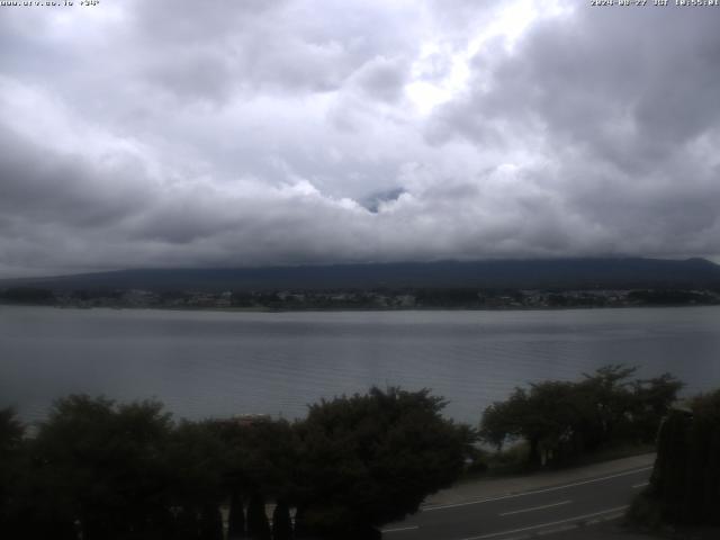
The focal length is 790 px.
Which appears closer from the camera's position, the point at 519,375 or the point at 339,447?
the point at 339,447

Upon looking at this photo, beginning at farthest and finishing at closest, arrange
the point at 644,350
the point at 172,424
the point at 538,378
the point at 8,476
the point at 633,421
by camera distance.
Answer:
the point at 644,350 → the point at 538,378 → the point at 633,421 → the point at 172,424 → the point at 8,476

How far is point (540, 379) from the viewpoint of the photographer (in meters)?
48.8

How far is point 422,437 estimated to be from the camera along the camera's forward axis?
52.0 feet

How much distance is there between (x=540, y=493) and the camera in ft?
68.4

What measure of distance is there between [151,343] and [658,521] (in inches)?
2198

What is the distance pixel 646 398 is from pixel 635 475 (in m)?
7.94

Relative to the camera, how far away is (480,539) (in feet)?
53.6

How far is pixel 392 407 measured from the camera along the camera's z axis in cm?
1695

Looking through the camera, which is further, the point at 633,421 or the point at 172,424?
the point at 633,421

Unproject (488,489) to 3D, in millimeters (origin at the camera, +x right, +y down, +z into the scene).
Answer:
(3550, 6062, 21906)

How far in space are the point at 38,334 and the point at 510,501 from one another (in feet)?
122

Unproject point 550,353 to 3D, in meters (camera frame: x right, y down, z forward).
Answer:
(15.35, 6.75, 64.00)

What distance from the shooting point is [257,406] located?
38.2m

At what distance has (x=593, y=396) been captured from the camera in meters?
27.8

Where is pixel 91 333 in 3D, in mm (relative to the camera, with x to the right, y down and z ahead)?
(-22808, 5403, 67562)

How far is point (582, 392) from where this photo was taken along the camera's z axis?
27516 millimetres

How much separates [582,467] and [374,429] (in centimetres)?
1049

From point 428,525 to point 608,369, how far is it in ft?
50.1

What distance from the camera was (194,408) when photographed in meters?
36.5

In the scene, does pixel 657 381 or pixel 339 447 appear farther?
pixel 657 381

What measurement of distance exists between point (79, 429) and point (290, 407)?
80.6 feet

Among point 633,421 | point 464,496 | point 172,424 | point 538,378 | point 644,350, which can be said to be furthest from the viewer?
point 644,350
